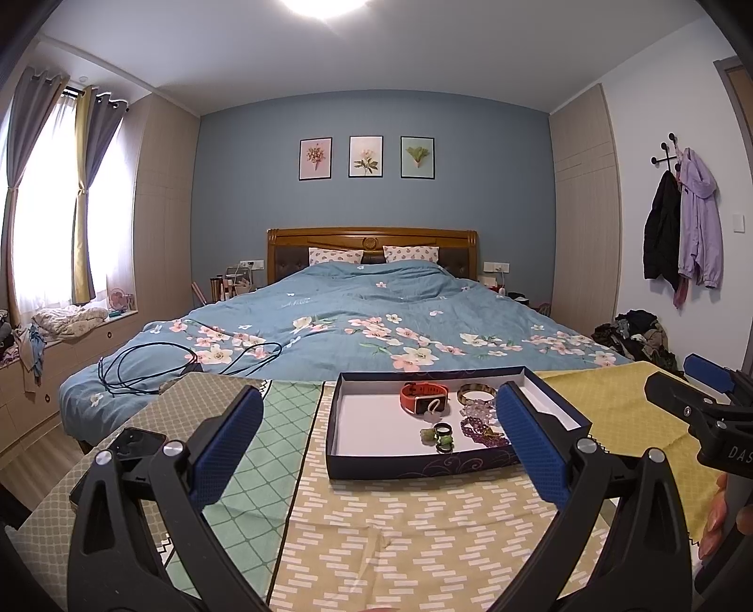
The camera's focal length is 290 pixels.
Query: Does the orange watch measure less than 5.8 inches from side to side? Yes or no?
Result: yes
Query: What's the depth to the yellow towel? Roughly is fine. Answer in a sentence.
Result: The yellow towel lies at roughly 14 inches from the camera.
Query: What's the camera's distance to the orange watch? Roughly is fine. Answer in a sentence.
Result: The range from the camera to the orange watch is 14 inches.
